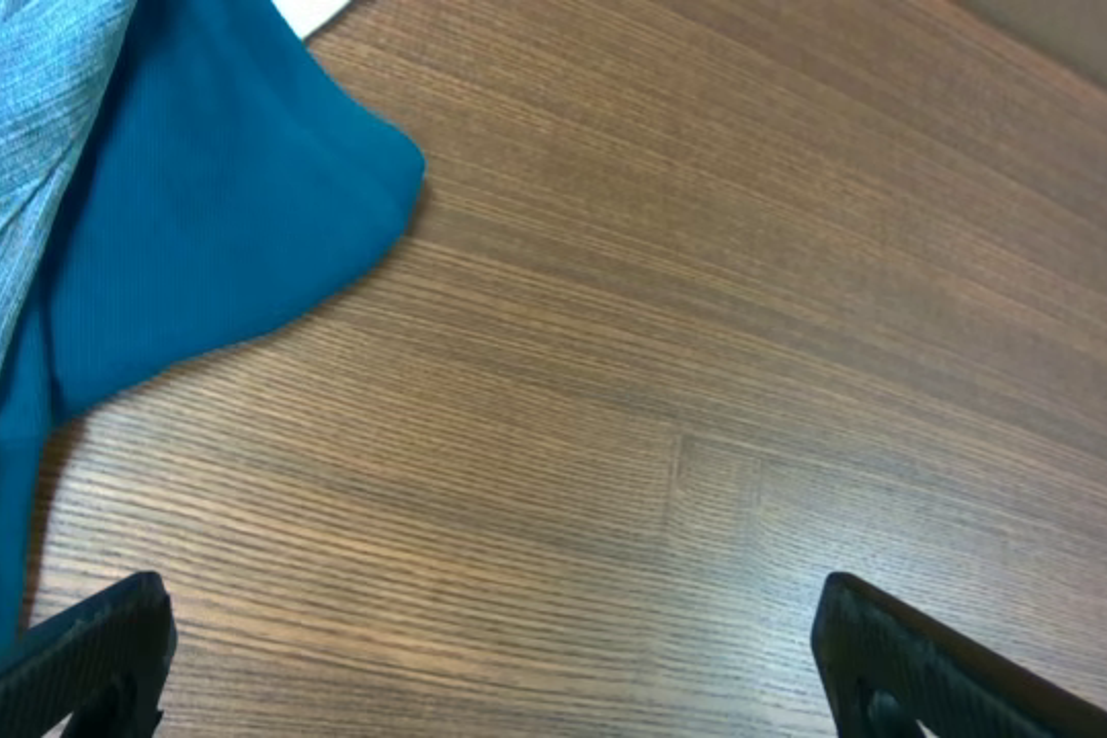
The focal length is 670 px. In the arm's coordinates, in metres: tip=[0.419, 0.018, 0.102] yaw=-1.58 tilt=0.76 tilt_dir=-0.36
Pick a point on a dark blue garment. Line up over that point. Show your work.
Dark blue garment: at (240, 195)
Going straight down, the gripper lands at: (376, 569)
Gap right in the image: about -0.050 m
Gap up in the image: about 0.109 m
Image right, in the arm's axes = (cos(yaw), sin(yaw)) = (cos(-1.58), sin(-1.58)) = (-0.009, -1.000)
Image up, in the arm's axes = (-sin(yaw), cos(yaw)) = (1.000, -0.009)
Move = gap right * image right + gap up * image up = -0.050 * (-0.009, -1.000) + 0.109 * (1.000, -0.009) = (0.109, 0.049) m
New position = tip + move = (0.419, 0.018) + (0.109, 0.049) = (0.528, 0.067) m
Distance to move = sqrt(0.109^2 + 0.049^2) = 0.120 m
Lined up before the move (within 0.02 m)? 0.120 >= 0.02, so no
